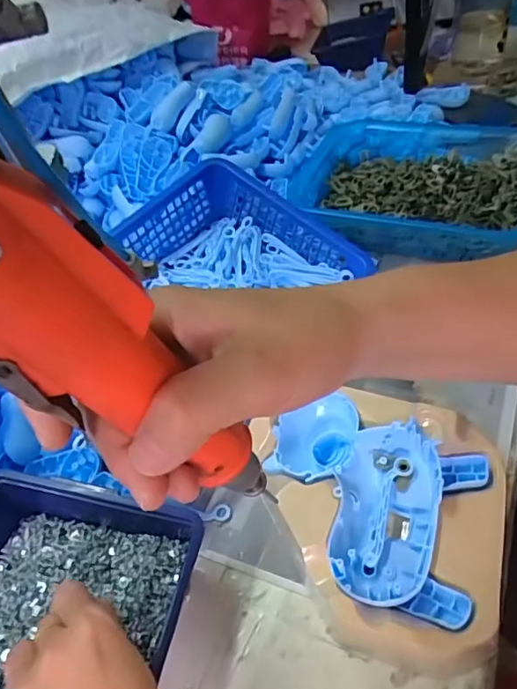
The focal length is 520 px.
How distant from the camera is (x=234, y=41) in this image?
96.8 cm

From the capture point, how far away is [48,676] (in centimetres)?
24.3

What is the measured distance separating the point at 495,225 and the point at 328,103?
0.294m

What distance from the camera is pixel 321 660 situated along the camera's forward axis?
328mm

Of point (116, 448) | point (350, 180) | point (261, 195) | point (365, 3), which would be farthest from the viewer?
point (365, 3)

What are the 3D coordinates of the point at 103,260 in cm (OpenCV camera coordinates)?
(-4.2, -2.3, 14.1)

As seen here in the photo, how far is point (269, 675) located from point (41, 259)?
31.2cm

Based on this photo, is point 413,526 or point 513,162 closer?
point 413,526

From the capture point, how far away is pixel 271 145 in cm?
63.7

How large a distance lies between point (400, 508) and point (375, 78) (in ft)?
2.252

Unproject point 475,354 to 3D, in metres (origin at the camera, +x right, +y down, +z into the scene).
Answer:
(0.102, 0.005, 0.245)

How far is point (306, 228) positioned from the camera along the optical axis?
51.3 cm

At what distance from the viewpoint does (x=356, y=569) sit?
331 mm

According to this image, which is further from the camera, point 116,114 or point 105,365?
point 116,114

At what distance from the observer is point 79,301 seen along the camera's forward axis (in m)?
0.142

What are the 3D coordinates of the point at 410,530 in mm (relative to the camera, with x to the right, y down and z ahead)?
(102, 125, 346)

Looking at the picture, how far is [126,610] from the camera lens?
0.344m

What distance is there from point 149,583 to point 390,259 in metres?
0.396

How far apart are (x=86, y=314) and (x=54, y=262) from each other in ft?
0.059

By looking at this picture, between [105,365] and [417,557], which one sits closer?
[105,365]

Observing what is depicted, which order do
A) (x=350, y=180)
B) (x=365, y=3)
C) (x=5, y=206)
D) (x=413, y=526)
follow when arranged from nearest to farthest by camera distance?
(x=5, y=206), (x=413, y=526), (x=350, y=180), (x=365, y=3)

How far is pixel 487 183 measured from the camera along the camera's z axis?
55.8 cm

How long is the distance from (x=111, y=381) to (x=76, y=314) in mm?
25
